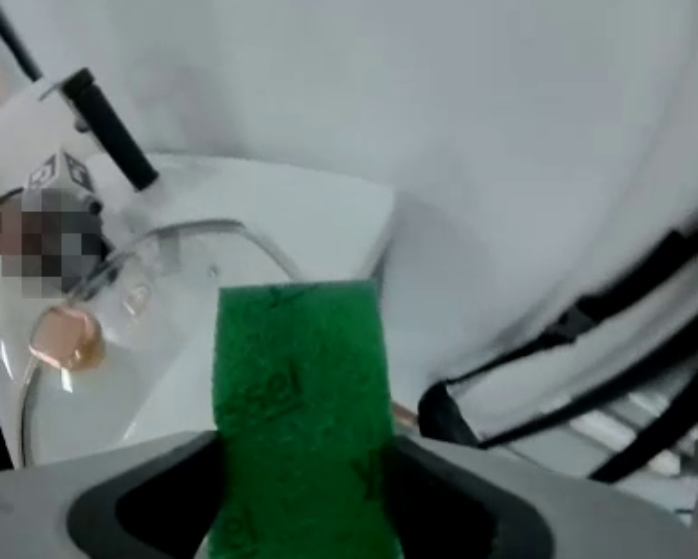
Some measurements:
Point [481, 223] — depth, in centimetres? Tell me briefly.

Estimated at 21.2 cm.

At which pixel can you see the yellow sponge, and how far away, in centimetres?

I don't see any yellow sponge in this image.

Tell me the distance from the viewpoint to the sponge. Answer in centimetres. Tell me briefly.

The sponge sits about 9.1 cm away.

